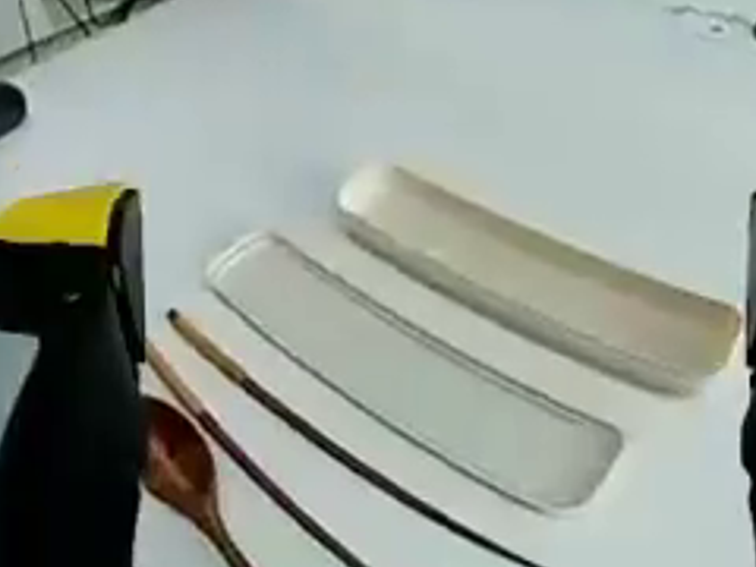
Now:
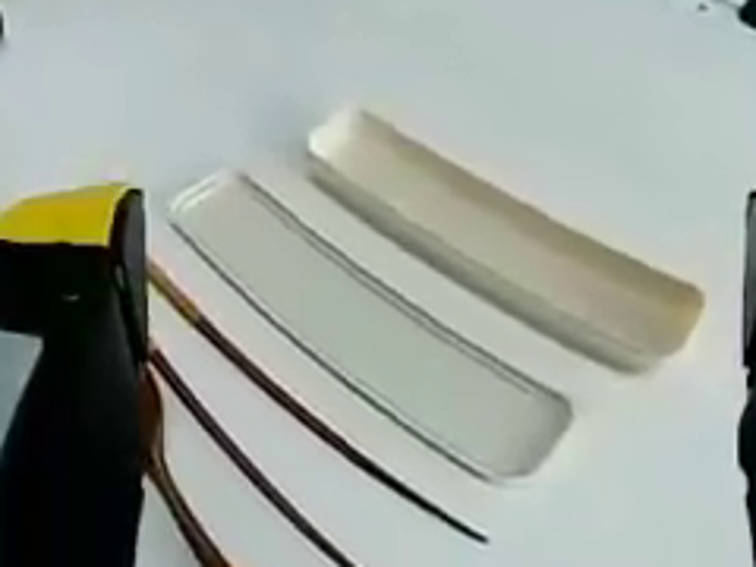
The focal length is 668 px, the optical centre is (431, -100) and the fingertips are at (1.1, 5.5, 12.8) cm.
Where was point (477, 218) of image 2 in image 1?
[515, 261]
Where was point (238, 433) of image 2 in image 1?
[293, 488]
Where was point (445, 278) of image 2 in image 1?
[487, 321]
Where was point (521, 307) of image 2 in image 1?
[564, 342]
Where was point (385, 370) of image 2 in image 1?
[433, 414]
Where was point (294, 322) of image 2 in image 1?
[340, 376]
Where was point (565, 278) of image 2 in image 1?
[605, 311]
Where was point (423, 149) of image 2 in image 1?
[456, 198]
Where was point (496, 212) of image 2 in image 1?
[533, 253]
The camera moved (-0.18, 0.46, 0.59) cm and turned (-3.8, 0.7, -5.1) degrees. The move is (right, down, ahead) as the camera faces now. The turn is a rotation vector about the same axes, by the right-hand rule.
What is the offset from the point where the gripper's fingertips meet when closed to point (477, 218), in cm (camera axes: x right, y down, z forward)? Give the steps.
Match in image 1: (515, 261)
Lens distortion: too large to triangulate
Depth by eye ≈ 33.9 cm
Right of the camera ≈ 2.5 cm
Down from the camera ≈ 17.7 cm
Offset = (right, down, depth) - fingertips = (2.5, 17.7, 33.9) - (1.1, 5.5, 12.8) = (1.4, 12.2, 21.1) cm
Between the fingers? no
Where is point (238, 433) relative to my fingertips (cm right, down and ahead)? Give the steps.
Match in image 1: (293, 488)
Lens distortion: too large to triangulate
Depth by eye ≈ 21.3 cm
Right of the camera ≈ -8.5 cm
Down from the camera ≈ 23.4 cm
Offset = (right, down, depth) - fingertips = (-8.5, 23.4, 21.3) - (1.1, 5.5, 12.8) = (-9.6, 17.9, 8.5) cm
Between the fingers? no
